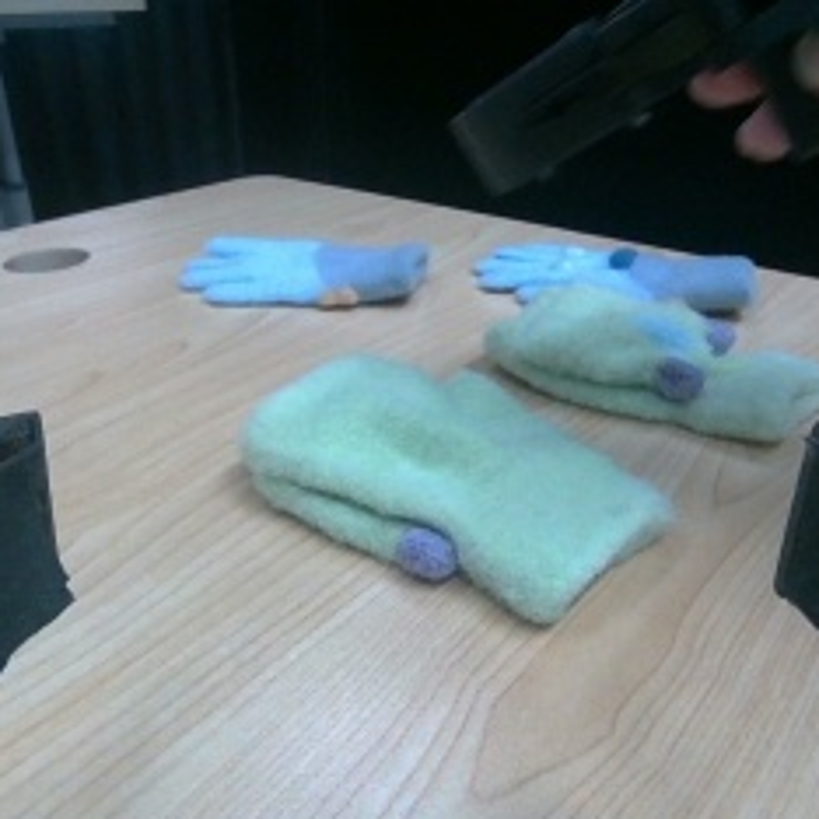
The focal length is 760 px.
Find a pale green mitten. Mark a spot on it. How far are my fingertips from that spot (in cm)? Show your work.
Where the fingertips would meet: pixel (411, 471), depth: about 11.4 cm
Pale green mitten: pixel (404, 460), depth: about 21.6 cm
Forward = object depth - fingertip depth = 21.6 - 11.4 = 10.2 cm
Right of the fingertips: about 0.7 cm
Down from the fingertips: about 0.4 cm
Total distance = sqrt(forward^2 + right^2 + down^2) = sqrt(10.2^2 + 0.7^2 + 0.4^2) = 10.2 cm
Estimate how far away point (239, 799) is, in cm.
14.5
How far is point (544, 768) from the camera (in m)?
0.151
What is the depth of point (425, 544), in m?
0.195
